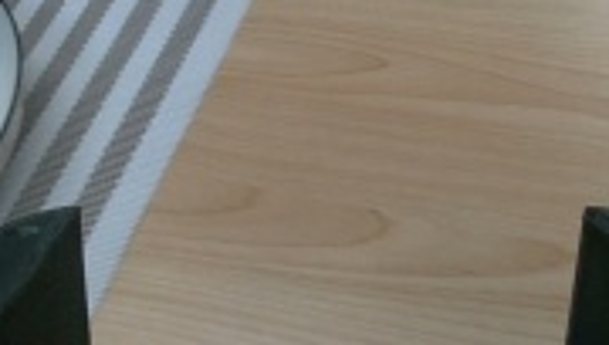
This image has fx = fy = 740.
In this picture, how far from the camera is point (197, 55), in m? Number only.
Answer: 0.274
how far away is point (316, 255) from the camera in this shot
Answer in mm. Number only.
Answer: 214
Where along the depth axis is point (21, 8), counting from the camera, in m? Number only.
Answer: 0.312
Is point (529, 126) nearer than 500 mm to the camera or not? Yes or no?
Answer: Yes.
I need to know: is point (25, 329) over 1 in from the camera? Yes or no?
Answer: Yes.
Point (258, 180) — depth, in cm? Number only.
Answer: 23.3
